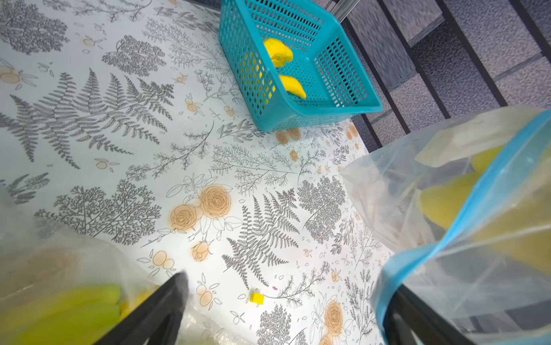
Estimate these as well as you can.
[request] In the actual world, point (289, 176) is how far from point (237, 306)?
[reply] 19.4 cm
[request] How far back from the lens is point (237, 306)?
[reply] 21.7 cm
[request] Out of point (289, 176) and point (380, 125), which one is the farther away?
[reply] Point (380, 125)
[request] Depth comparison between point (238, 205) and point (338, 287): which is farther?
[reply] Point (338, 287)
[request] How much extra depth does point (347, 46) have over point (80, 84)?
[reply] 28.4 cm
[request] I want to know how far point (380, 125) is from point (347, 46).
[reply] 25.2 cm
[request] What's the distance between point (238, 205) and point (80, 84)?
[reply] 20.9 cm
